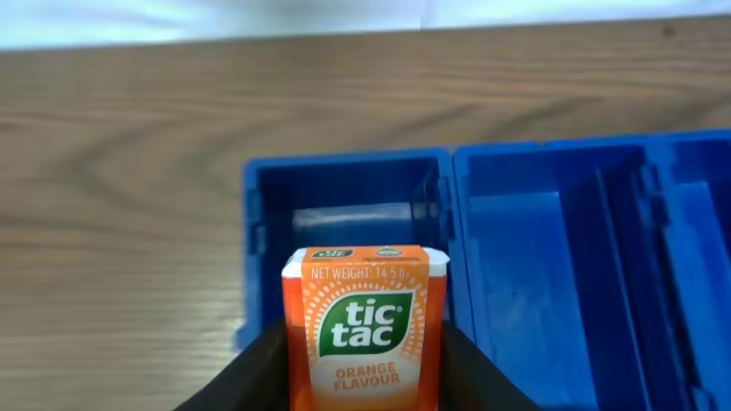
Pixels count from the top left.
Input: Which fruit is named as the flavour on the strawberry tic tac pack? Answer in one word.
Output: Orange
Input: Estimate the distance between the camera and the orange box at x=366, y=297.
Output: Roughly 6.9 centimeters
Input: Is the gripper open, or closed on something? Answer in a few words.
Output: Closed on a small box
Input: Find the distance between the spot at x=51, y=191 and the camera.
Output: Roughly 25.7 centimeters
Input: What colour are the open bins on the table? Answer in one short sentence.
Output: The bins are blue.
Input: How far would I have to move to get from the spot at x=480, y=204 to the orange box at x=366, y=297 in a straight line?
Output: Roughly 20.4 centimeters
